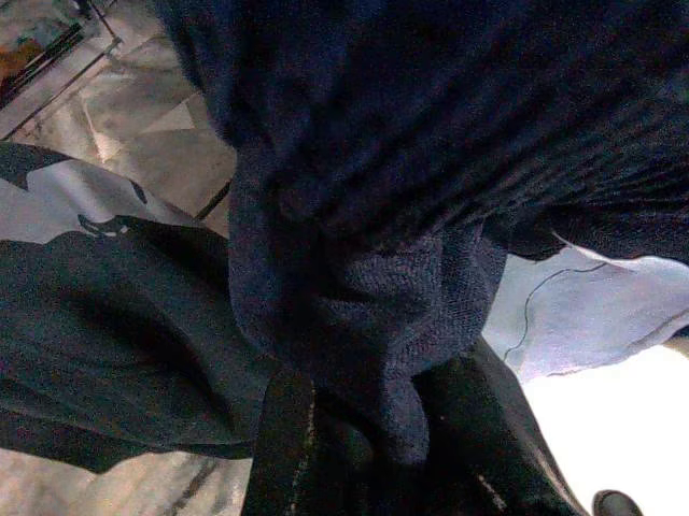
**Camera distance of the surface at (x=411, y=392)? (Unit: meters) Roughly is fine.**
0.06 m

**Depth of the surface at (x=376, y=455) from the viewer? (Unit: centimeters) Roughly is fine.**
6 cm

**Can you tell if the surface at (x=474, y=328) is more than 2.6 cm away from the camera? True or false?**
true

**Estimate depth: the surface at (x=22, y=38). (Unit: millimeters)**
1009 mm

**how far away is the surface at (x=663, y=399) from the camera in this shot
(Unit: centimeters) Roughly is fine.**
63 cm

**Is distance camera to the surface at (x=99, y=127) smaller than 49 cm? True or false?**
false

